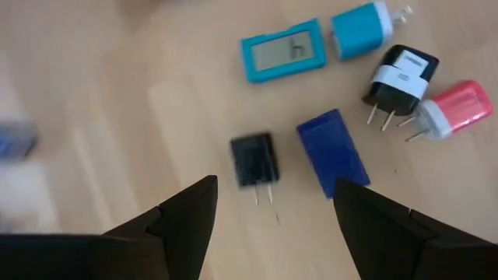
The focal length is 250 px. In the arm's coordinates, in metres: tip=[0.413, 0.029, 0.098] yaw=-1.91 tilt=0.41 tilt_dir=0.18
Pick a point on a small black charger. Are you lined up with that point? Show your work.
Small black charger: pixel (254, 159)
Where the gripper would land: (290, 165)
Gap right in the image ~ -0.023 m
Gap up in the image ~ 0.008 m
Image right, in the arm's axes = (cos(yaw), sin(yaw)) = (cos(-1.91), sin(-1.91)) = (-0.333, -0.943)
Image up, in the arm's axes = (-sin(yaw), cos(yaw)) = (0.943, -0.333)
Move = gap right * image right + gap up * image up = -0.023 * (-0.333, -0.943) + 0.008 * (0.943, -0.333) = (0.015, 0.019) m
Target = tip + move = (0.413, 0.029) + (0.015, 0.019) = (0.428, 0.048) m
Distance to move = sqrt(0.015**2 + 0.019**2) = 0.024 m
Lined up (within 0.02 m)? 0.024 >= 0.02, so no
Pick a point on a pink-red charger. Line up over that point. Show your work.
Pink-red charger: pixel (456, 109)
Where the gripper would land: (290, 165)
Gap right in the image ~ 0.111 m
Gap up in the image ~ 0.040 m
Image right, in the arm's axes = (cos(yaw), sin(yaw)) = (cos(-1.91), sin(-1.91)) = (-0.333, -0.943)
Image up, in the arm's axes = (-sin(yaw), cos(yaw)) = (0.943, -0.333)
Move = gap right * image right + gap up * image up = 0.111 * (-0.333, -0.943) + 0.040 * (0.943, -0.333) = (0.001, -0.118) m
Target = tip + move = (0.413, 0.029) + (0.001, -0.118) = (0.414, -0.089) m
Distance to move = sqrt(0.001**2 + (-0.118)**2) = 0.118 m
Already lined up (within 0.02 m)? 0.118 >= 0.02, so no
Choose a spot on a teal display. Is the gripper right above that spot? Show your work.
Teal display: pixel (282, 50)
Where the gripper would land: (290, 165)
Gap right in the image ~ -0.004 m
Gap up in the image ~ 0.092 m
Image right, in the arm's axes = (cos(yaw), sin(yaw)) = (cos(-1.91), sin(-1.91)) = (-0.333, -0.943)
Image up, in the arm's axes = (-sin(yaw), cos(yaw)) = (0.943, -0.333)
Move = gap right * image right + gap up * image up = -0.004 * (-0.333, -0.943) + 0.092 * (0.943, -0.333) = (0.088, -0.027) m
Target = tip + move = (0.413, 0.029) + (0.088, -0.027) = (0.501, 0.002) m
Distance to move = sqrt(0.088**2 + (-0.027)**2) = 0.092 m
Lined up (within 0.02 m)? 0.092 >= 0.02, so no
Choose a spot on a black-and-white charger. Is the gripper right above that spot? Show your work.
Black-and-white charger: pixel (398, 76)
Where the gripper would land: (290, 165)
Gap right in the image ~ 0.075 m
Gap up in the image ~ 0.062 m
Image right, in the arm's axes = (cos(yaw), sin(yaw)) = (cos(-1.91), sin(-1.91)) = (-0.333, -0.943)
Image up, in the arm's axes = (-sin(yaw), cos(yaw)) = (0.943, -0.333)
Move = gap right * image right + gap up * image up = 0.075 * (-0.333, -0.943) + 0.062 * (0.943, -0.333) = (0.033, -0.091) m
Target = tip + move = (0.413, 0.029) + (0.033, -0.091) = (0.446, -0.062) m
Distance to move = sqrt(0.033**2 + (-0.091)**2) = 0.097 m
Lined up (within 0.02 m)? 0.097 >= 0.02, so no
